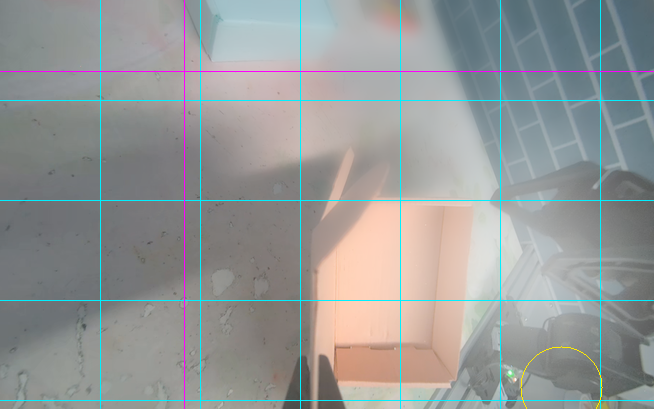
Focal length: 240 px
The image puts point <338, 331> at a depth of 240 mm.
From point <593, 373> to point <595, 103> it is 457 mm.
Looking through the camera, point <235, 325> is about 198 mm away.
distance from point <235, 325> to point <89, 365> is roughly 96 mm
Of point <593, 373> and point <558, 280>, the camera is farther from point <593, 373>.
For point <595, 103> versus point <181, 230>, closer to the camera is point <181, 230>.
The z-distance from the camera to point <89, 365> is 141 mm.
